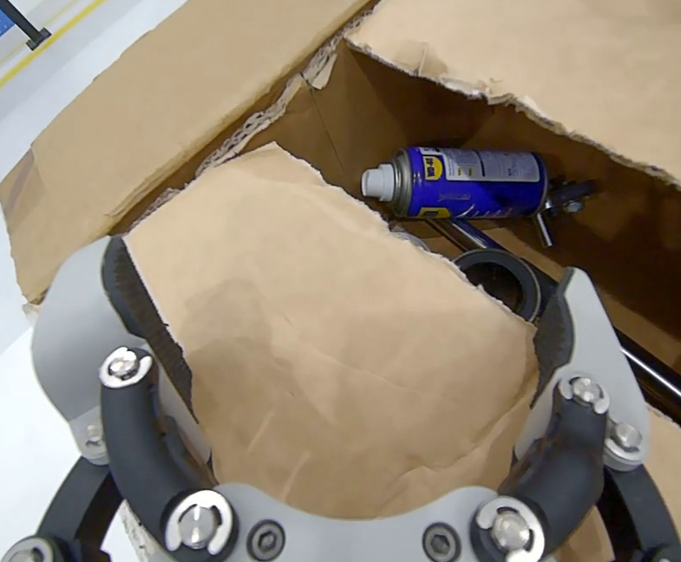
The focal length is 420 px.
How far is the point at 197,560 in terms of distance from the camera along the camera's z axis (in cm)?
7.0

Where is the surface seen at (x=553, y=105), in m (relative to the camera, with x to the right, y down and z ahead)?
(0.077, -0.063, 0.143)

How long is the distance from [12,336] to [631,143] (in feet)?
5.497

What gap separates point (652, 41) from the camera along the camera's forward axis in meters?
0.143

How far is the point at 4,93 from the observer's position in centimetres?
200.1

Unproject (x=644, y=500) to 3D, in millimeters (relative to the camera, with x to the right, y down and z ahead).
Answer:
(57, 42, 77)

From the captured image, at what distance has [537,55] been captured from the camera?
0.155 m

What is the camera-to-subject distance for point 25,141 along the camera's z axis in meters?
1.760

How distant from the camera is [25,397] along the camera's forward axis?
0.354 meters

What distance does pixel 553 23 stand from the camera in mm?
159

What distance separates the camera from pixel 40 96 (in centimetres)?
188.3

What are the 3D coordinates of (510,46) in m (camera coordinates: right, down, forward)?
(0.069, -0.096, 0.161)

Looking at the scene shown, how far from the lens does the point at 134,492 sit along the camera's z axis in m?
0.074
